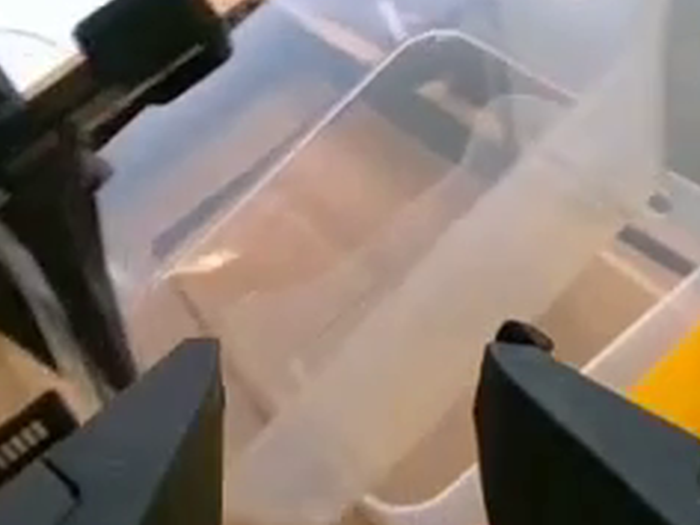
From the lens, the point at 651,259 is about 51.7 cm away.
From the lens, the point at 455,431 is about 49.5 cm away.
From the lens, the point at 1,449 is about 58.2 cm away.
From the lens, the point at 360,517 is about 50.6 cm away.
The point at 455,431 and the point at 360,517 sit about 6.8 cm from each other.
